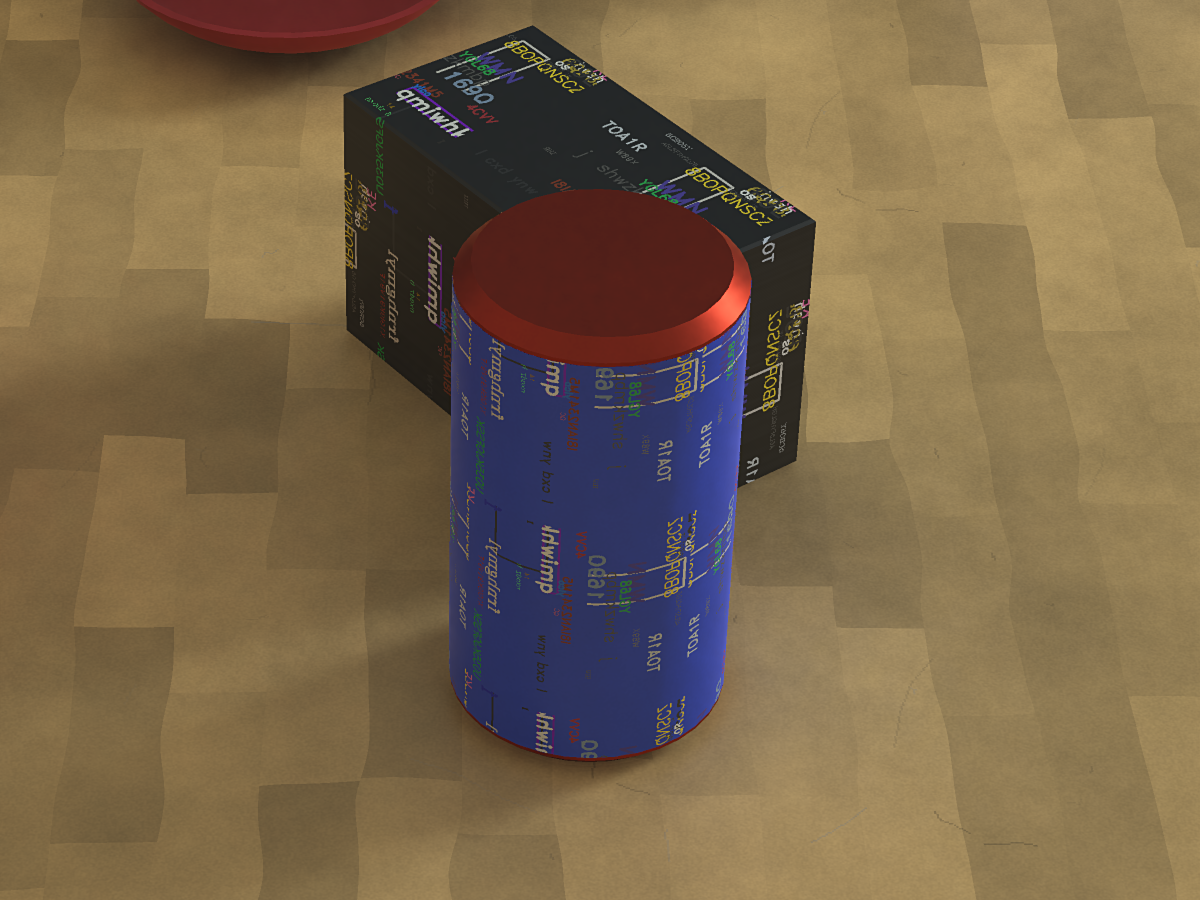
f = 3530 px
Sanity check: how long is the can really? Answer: Probably 0.133 m.
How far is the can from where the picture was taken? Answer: Depth: 0.770 m.
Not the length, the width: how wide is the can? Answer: Close to 0.065 m.
